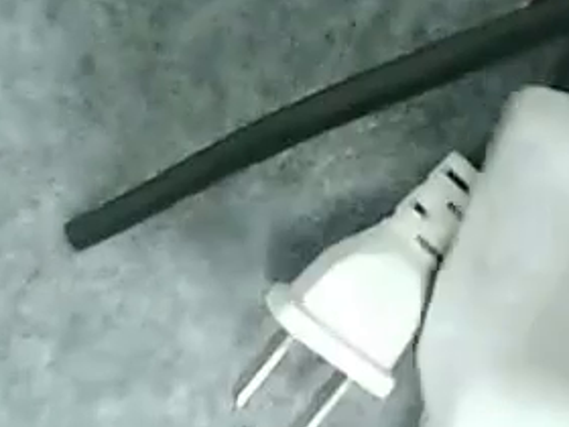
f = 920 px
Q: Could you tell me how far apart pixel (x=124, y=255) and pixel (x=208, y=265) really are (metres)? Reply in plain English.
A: The distance is about 0.014m.
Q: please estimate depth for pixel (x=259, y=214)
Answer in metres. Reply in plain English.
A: Approximately 0.156m.
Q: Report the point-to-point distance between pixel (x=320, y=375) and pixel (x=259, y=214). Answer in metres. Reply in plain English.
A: It's about 0.031m.
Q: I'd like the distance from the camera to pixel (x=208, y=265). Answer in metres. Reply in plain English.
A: 0.159m, roughly.
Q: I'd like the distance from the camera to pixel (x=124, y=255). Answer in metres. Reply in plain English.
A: It's 0.160m away.
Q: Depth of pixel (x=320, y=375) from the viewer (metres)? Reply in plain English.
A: 0.161m.
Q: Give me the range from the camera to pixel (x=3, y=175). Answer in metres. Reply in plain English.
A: Roughly 0.160m from the viewpoint.
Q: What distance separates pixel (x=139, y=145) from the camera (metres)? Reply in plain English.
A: Its depth is about 0.157m.
